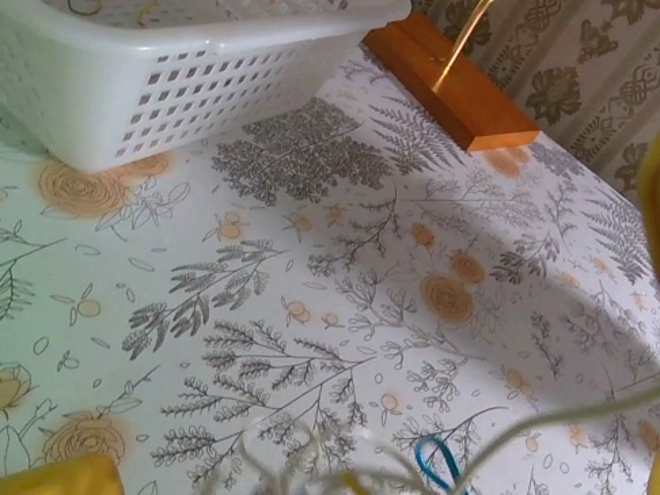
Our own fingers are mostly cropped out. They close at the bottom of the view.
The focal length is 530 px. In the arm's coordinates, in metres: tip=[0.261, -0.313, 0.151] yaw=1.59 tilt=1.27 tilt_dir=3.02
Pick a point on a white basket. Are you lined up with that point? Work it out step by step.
White basket: pixel (241, 38)
Going straight down, the gripper lands at: (384, 477)
Error right in the picture ~ -0.056 m
Error up in the picture ~ 0.193 m
Picture right, in the arm's axes = (cos(yaw), sin(yaw)) = (cos(1.59), sin(1.59)) = (-0.019, 1.000)
Picture up, in the arm's axes = (-sin(yaw), cos(yaw)) = (-1.000, -0.019)
Move = error right * picture right + error up * picture up = -0.056 * (-0.019, 1.000) + 0.193 * (-1.000, -0.019) = (-0.192, -0.060) m
New position = tip + move = (0.261, -0.313) + (-0.192, -0.060) = (0.069, -0.373) m
Distance to move = sqrt((-0.192)**2 + (-0.060)**2) = 0.201 m
Lined up (within 0.02 m)? 0.201 >= 0.02, so no
